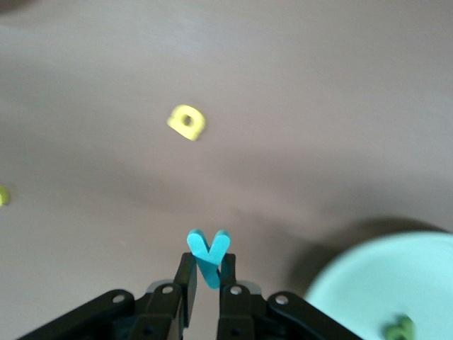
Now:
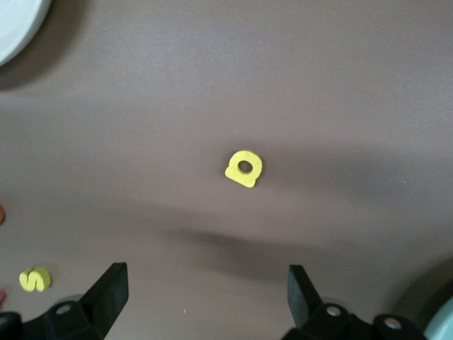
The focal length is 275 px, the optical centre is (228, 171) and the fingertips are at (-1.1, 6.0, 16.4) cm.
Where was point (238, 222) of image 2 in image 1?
[175, 169]
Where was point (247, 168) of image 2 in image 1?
[189, 122]
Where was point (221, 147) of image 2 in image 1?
[171, 100]
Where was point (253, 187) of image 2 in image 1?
[191, 139]
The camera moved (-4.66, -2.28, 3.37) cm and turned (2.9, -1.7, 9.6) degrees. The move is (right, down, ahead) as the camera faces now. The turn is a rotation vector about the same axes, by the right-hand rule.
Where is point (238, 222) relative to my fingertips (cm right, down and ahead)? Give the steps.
Same point in image 1: (175, 169)
Lens distortion: small
With the camera's turn undone = (175, 169) rotated by (-2.9, 1.7, -9.6) degrees = (185, 191)
Parallax in x = 185 - 238 = -53 px
Pixels from centre = 185 - 228 = -43 px
Depth = (focal length · move right - pixels from centre · move ahead) / parallax = (275 · (-4.66) - (-43) · 3.37) / (-53) = (-1281.5 - (-144.91)) / (-53) = -1136.59 / (-53) = 21.4 cm
Right of the camera = (x - centre x) · depth / focal length = (238 - 228) · 21.4 / 275 = 0.8 cm
Down from the camera = (y - centre y) · depth / focal length = (222 - 171) · 21.4 / 275 = 4.0 cm
Offset = (right, down, depth) - fingertips = (0.8, 4.0, 21.4) - (-1.1, 6.0, 16.4) = (1.9, -2.0, 5.0) cm
Between the fingers? no
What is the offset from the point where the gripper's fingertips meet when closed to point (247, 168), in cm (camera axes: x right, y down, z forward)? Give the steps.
Same point in image 1: (189, 122)
Lens distortion: small
With the camera's turn undone = (189, 122) rotated by (-2.9, 1.7, -9.6) degrees = (191, 143)
Parallax in x = 191 - 247 = -56 px
Pixels from centre = 191 - 228 = -37 px
Depth = (focal length · move right - pixels from centre · move ahead) / parallax = (275 · (-4.66) - (-37) · 3.37) / (-56) = (-1281.5 - (-124.69)) / (-56) = -1156.81 / (-56) = 20.7 cm
Right of the camera = (x - centre x) · depth / focal length = (247 - 228) · 20.7 / 275 = 1.4 cm
Down from the camera = (y - centre y) · depth / focal length = (168 - 171) · 20.7 / 275 = -0.2 cm
Offset = (right, down, depth) - fingertips = (1.4, -0.2, 20.7) - (-1.1, 6.0, 16.4) = (2.5, -6.2, 4.3) cm
Between the fingers? no
